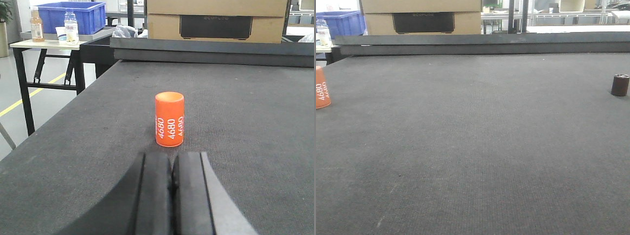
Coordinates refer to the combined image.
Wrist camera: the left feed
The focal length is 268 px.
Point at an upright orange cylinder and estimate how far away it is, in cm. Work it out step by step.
Location: (169, 119)
Edge pixels: (169, 91), (169, 146)
Size in the image = 146 - 91 = 55 px
Real size ≈ 8.8 cm
Distance from the camera = focal length * real size / size in the image = 268 * 8.8 / 55 = 42.9 cm
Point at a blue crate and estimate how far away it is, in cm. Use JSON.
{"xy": [92, 18], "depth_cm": 160.5}
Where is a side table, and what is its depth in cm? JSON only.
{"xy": [46, 45], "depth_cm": 140.7}
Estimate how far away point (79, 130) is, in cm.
48.3
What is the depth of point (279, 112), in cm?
56.2
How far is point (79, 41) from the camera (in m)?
1.49
